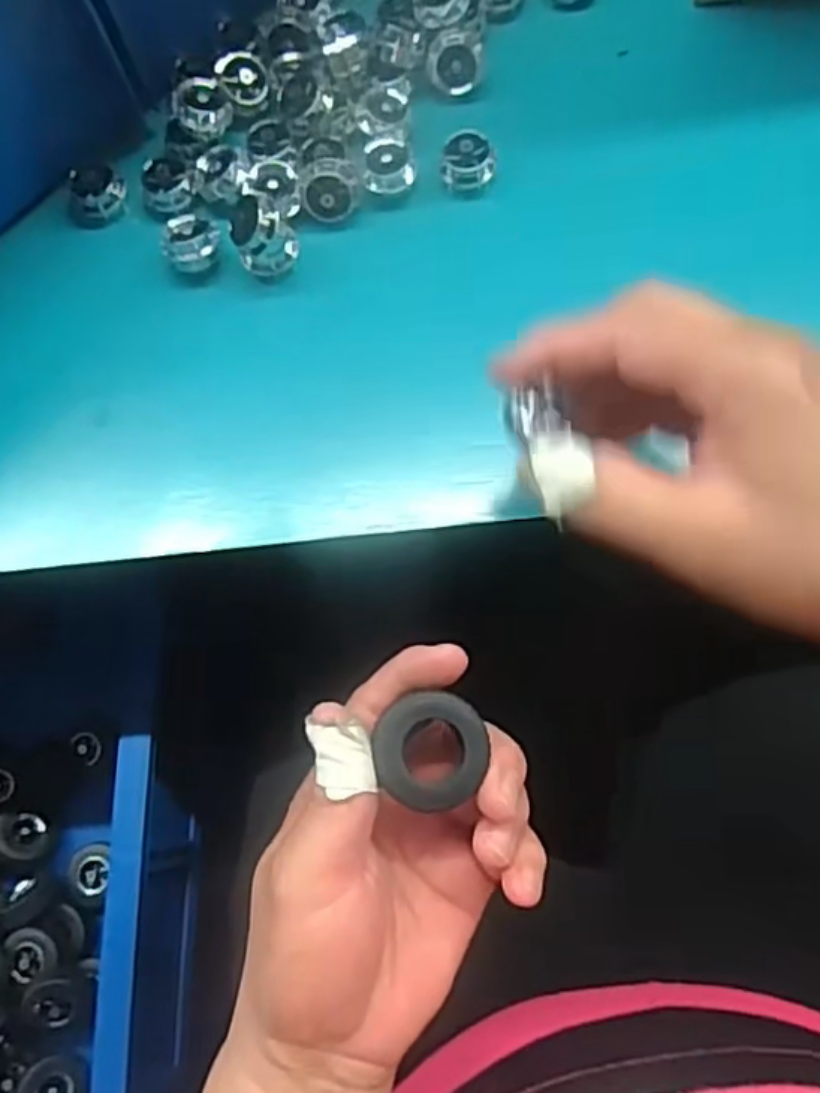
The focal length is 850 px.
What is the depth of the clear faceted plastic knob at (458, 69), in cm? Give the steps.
Opposite edges: (455, 30), (455, 99)
Real size: about 3.0 cm
Apparent size = 99 - 30 = 69 px
Distance = focal length * real size / apparent size = 850 * 3.0 / 69 = 37.0 cm
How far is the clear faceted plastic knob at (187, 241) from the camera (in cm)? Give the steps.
Opposite edges: (190, 213), (190, 276)
Real size: about 2.7 cm
Apparent size = 276 - 213 = 63 px
Distance = focal length * real size / apparent size = 850 * 2.7 / 63 = 36.4 cm
